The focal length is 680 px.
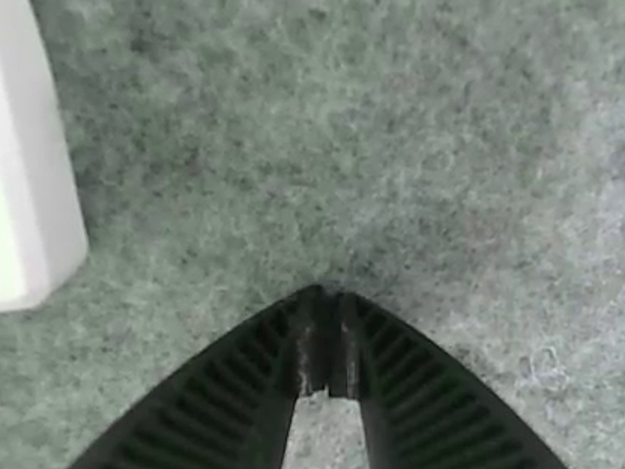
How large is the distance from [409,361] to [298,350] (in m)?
0.019

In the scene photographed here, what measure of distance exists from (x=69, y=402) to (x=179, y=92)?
0.070 metres

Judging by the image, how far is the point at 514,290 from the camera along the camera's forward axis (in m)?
0.149

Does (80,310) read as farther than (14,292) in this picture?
Yes

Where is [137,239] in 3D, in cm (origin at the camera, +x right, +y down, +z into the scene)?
(-3.5, 0.1, 14.1)

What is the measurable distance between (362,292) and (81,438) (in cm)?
6.7

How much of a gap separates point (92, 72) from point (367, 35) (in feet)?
0.172

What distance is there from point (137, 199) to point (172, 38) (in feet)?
0.106

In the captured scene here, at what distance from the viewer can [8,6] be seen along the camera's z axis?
11.1cm

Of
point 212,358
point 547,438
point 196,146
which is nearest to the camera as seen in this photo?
point 212,358

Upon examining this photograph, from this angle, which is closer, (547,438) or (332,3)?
(332,3)

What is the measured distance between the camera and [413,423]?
98 mm

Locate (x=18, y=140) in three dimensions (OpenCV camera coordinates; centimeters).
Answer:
(-4.6, -1.5, 11.0)

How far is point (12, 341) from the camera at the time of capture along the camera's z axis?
0.145 metres

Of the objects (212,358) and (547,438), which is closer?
(212,358)

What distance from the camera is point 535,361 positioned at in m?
0.155

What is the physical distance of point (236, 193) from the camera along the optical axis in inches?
5.45

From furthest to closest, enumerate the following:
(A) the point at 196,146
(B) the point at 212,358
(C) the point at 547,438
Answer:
(C) the point at 547,438, (A) the point at 196,146, (B) the point at 212,358

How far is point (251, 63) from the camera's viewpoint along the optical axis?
0.130 m

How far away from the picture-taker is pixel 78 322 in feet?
0.476

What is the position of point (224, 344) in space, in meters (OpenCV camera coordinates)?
(-0.014, 0.018, 0.113)

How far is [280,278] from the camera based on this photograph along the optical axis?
0.474ft

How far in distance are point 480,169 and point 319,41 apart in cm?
4.2
